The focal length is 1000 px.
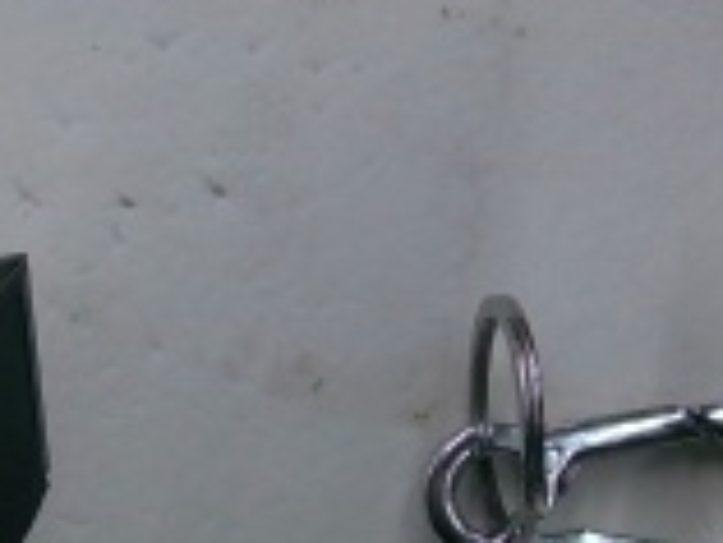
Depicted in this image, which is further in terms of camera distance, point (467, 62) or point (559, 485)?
point (467, 62)

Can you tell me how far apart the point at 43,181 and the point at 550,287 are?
0.08m

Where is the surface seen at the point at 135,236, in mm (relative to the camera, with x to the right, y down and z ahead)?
(-34, -5, 150)

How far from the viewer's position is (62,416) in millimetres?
143

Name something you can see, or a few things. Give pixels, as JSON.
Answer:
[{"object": "carabiner keyring", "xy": [619, 476]}]

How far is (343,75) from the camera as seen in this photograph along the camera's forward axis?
6.13 inches

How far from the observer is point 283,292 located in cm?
14.5

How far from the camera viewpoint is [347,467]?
136mm

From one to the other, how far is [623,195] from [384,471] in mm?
52

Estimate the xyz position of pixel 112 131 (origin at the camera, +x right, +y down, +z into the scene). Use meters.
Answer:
(-0.039, -0.022, 0.157)

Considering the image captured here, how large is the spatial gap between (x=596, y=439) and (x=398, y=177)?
0.157 feet

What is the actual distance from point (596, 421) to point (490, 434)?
0.01 m

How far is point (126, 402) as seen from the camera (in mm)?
142

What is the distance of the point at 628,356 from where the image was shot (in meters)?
0.14

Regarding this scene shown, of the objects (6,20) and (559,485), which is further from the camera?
(6,20)

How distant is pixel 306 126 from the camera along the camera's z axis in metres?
0.15

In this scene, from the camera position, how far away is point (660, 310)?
139 mm

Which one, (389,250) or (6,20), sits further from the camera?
(6,20)
